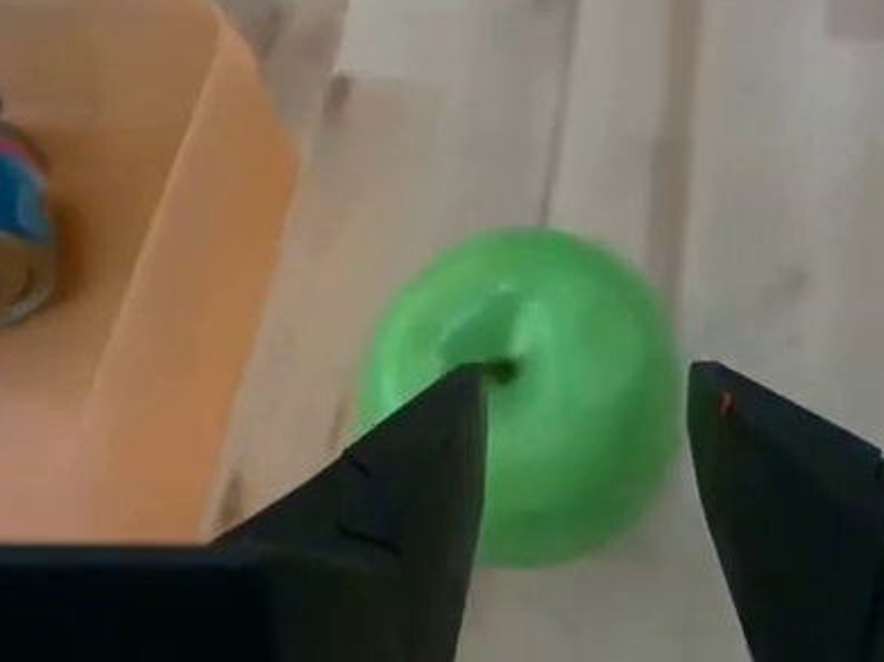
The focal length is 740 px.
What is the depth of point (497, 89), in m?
0.261
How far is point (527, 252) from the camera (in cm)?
16.7
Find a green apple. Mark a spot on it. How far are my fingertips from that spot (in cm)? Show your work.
Where the fingertips would meet: pixel (593, 388), depth ≈ 11.0 cm
Green apple: pixel (531, 307), depth ≈ 16.0 cm
Ahead = object depth - fingertip depth = 16.0 - 11.0 = 5.0 cm
Right of the fingertips ≈ -0.9 cm
Down from the fingertips ≈ -0.9 cm
Distance = √(ahead² + right² + down²) = √(5.0² + (-0.9)² + (-0.9)²) = 5.2 cm
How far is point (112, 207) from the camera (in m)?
0.264
